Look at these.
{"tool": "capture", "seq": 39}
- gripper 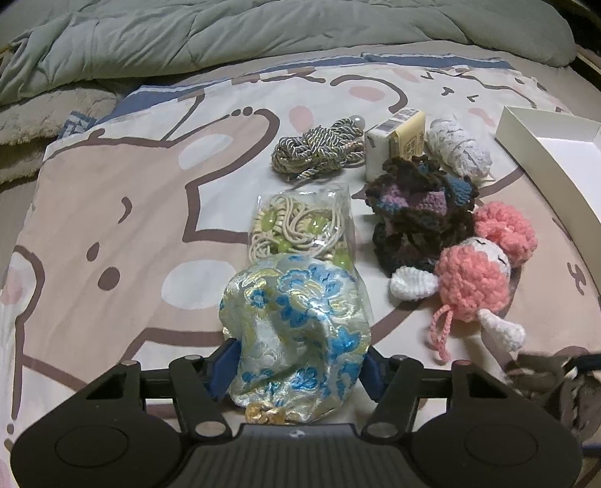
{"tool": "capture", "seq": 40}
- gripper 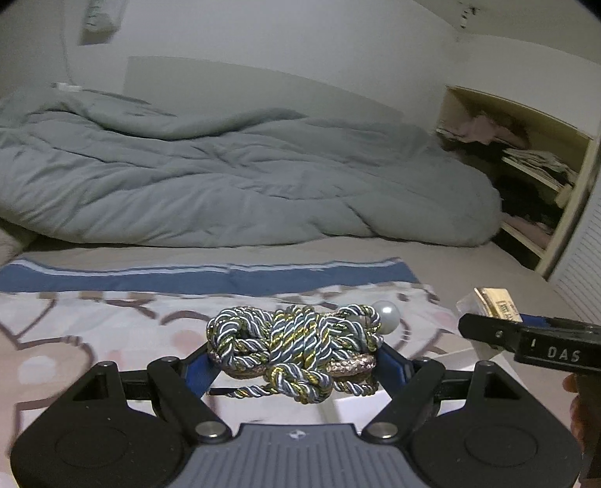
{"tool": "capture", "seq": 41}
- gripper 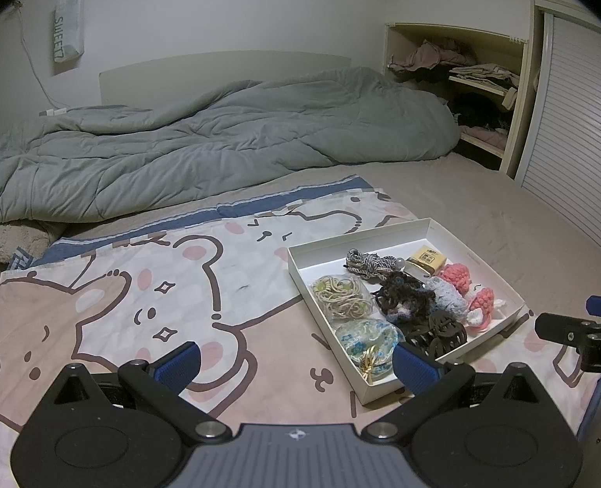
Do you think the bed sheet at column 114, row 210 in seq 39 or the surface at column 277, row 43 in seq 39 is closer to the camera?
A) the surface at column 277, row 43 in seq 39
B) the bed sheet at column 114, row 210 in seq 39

B)

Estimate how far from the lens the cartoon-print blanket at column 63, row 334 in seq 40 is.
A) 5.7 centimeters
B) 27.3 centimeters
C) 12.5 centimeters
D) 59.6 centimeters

B)

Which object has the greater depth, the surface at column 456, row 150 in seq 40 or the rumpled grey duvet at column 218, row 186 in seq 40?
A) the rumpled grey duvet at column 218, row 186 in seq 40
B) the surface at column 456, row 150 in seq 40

B)

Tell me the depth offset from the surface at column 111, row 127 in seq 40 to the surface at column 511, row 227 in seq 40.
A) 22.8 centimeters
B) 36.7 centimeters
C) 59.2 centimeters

B)

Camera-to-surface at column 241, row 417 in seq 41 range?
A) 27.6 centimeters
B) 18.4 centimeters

A)

